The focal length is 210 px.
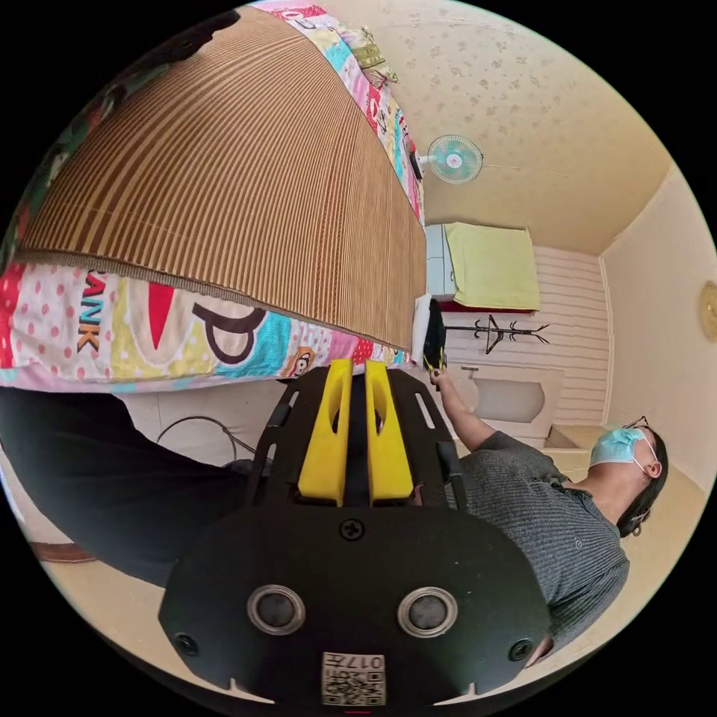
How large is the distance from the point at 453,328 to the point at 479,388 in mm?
831

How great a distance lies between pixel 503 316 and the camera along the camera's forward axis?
2248 mm

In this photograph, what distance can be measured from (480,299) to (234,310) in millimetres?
2581

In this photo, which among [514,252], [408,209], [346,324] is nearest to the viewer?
[346,324]

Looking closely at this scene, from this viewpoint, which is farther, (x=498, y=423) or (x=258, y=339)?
(x=498, y=423)

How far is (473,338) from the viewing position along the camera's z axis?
2443mm

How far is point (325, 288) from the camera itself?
0.399 metres

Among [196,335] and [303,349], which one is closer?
[196,335]

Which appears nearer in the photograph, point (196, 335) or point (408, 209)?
point (196, 335)

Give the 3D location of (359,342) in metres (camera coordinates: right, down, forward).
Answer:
(-0.005, -0.062, 0.550)

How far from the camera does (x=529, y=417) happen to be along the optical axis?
2.123 metres

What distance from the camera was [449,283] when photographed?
2.192m

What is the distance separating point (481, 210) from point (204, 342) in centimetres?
283.9

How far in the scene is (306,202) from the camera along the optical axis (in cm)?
31.6

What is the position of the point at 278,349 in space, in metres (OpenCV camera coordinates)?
(-0.125, -0.024, 0.302)

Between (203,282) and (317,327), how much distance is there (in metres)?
0.225

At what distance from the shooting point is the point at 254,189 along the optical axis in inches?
8.37

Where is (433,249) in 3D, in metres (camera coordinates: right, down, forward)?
(0.871, -1.404, 2.235)

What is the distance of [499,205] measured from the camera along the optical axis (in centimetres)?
161.4

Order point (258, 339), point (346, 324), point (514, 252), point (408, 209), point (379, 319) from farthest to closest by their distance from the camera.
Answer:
point (514, 252)
point (408, 209)
point (379, 319)
point (346, 324)
point (258, 339)

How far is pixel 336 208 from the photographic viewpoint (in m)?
0.403

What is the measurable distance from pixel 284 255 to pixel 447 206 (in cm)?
254.4

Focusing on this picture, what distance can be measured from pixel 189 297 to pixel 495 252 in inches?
113.20
